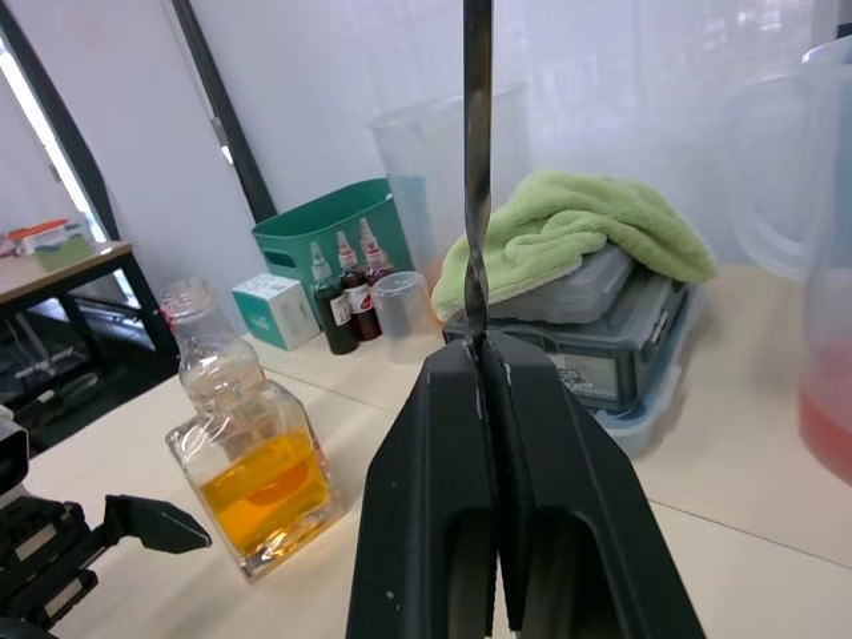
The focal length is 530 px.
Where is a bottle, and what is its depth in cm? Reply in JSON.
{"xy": [336, 318], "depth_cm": 64.3}
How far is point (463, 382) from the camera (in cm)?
7.2
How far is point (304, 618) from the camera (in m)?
0.341
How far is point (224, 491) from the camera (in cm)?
35.0
